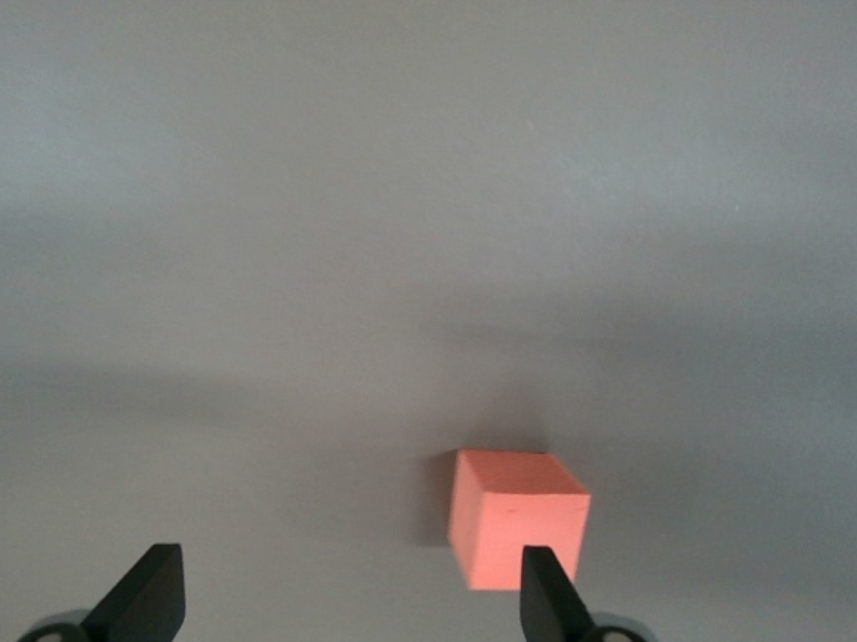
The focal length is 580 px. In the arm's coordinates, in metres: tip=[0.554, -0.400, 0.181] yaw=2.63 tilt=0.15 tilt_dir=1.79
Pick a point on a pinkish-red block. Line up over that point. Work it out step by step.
Pinkish-red block: pixel (517, 499)
Where the gripper would land: (339, 404)
Gap right in the image ~ 0.091 m
Gap up in the image ~ -0.040 m
Image right, in the arm's axes = (cos(yaw), sin(yaw)) = (cos(2.63), sin(2.63)) = (-0.872, 0.490)
Image up, in the arm's axes = (-sin(yaw), cos(yaw)) = (-0.490, -0.872)
Move = gap right * image right + gap up * image up = 0.091 * (-0.872, 0.490) + (-0.040) * (-0.490, -0.872) = (-0.060, 0.079) m
Target = tip + move = (0.554, -0.400) + (-0.060, 0.079) = (0.494, -0.321) m
Length of the move = sqrt((-0.060)**2 + 0.079**2) = 0.099 m
Already lined up (within 0.02 m)? 0.099 >= 0.02, so no
